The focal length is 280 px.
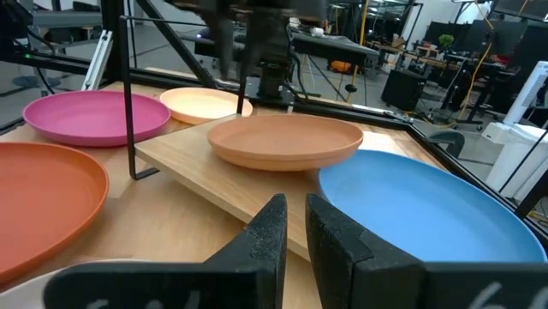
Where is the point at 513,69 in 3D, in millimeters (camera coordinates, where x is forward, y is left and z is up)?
(3394, -2983, 1057)

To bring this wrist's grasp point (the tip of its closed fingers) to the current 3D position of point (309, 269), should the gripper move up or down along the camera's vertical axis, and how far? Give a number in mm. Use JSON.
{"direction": "down", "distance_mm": 89}

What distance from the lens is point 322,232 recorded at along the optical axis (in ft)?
0.263

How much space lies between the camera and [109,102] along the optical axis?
50.3 cm

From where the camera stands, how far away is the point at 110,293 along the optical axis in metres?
0.034

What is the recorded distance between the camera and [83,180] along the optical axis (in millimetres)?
297

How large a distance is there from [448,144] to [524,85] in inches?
150.45

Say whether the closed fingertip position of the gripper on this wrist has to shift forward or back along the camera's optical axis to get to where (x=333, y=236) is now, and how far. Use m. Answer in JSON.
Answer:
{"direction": "back", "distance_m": 0.038}

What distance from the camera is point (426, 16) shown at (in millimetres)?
3892

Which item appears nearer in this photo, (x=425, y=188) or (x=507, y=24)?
(x=425, y=188)

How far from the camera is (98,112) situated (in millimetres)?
478

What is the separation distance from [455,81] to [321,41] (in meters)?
3.338

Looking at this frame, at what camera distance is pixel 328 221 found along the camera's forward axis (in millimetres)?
79

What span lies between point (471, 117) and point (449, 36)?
110.9 cm

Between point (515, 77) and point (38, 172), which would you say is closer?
point (38, 172)

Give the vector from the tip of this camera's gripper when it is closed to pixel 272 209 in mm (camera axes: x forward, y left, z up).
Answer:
(-20, 10, 1)

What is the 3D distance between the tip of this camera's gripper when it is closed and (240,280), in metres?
0.077

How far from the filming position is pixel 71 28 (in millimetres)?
2453

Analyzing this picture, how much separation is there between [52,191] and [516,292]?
35.6 centimetres

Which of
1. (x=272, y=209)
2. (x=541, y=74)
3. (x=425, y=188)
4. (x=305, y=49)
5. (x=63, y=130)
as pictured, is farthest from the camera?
(x=541, y=74)

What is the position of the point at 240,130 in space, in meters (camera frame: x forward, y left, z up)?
(0.388, 0.045, 0.036)

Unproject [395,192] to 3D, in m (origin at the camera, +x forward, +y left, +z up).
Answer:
(0.338, -0.150, -0.045)

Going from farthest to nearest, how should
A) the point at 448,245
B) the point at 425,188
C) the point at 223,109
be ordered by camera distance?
the point at 223,109
the point at 425,188
the point at 448,245

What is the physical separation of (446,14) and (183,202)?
15.544 ft

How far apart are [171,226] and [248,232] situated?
0.236 meters

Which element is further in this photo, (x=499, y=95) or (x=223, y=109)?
(x=499, y=95)

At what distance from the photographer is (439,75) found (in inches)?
148.32
